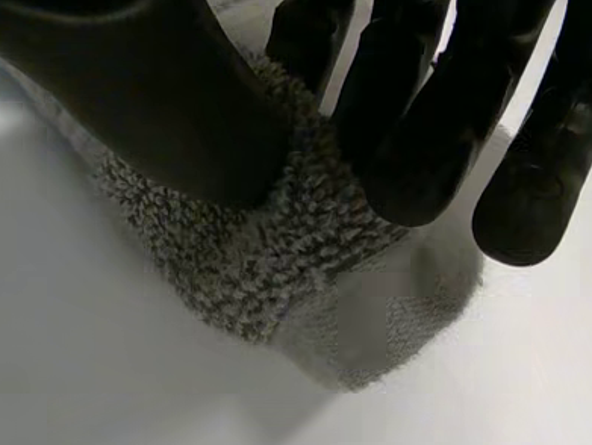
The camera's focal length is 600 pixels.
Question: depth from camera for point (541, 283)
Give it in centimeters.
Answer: Looks like 29.6cm.

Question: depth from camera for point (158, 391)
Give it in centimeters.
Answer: Looks like 17.4cm.

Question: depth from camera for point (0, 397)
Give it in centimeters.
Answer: Looks like 15.3cm.

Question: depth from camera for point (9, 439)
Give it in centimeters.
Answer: Looks like 15.1cm.

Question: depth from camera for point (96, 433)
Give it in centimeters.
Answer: Looks like 16.2cm.

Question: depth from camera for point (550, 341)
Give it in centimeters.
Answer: Looks like 28.7cm.

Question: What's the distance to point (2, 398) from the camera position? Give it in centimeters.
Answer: Close to 15.3cm.

